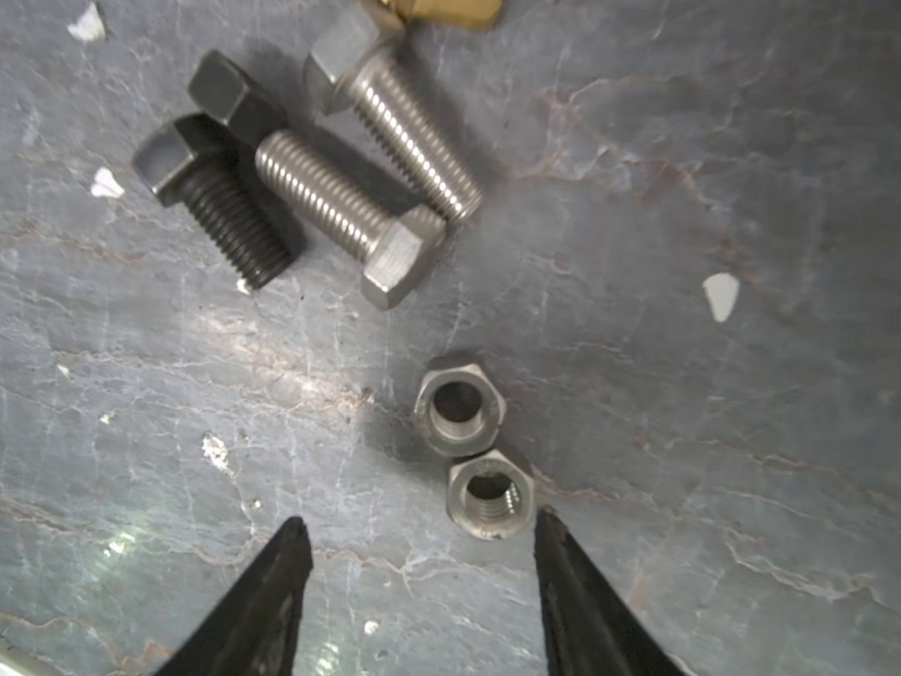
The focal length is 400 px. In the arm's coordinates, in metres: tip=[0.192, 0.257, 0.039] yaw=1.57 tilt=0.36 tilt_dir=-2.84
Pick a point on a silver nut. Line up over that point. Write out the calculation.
Silver nut: pixel (490, 502)
Spot straight below the gripper: (437, 476)
Error right in the picture ≈ 0.016 m
Error up in the picture ≈ -0.006 m
Picture right, in the arm's axes = (cos(yaw), sin(yaw)) = (cos(1.57), sin(1.57)) = (0.001, 1.000)
Picture up, in the arm's axes = (-sin(yaw), cos(yaw)) = (-1.000, 0.001)
Move = error right × picture right + error up × picture up = 0.016 × (0.001, 1.000) + (-0.006) × (-1.000, 0.001) = (0.006, 0.016) m
Goal = tip + move = (0.192, 0.257) + (0.006, 0.016) = (0.198, 0.273) m
Distance to move = √(0.006² + 0.016²) = 0.017 m
Lined up already (within 0.02 m)? 0.017 < 0.02, so yes
